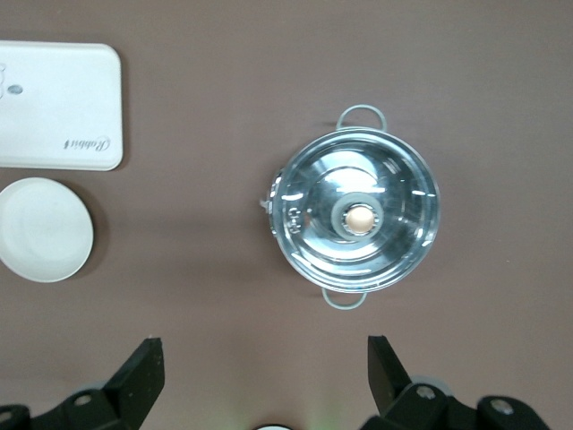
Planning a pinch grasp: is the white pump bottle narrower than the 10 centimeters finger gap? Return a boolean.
I don't see a white pump bottle.

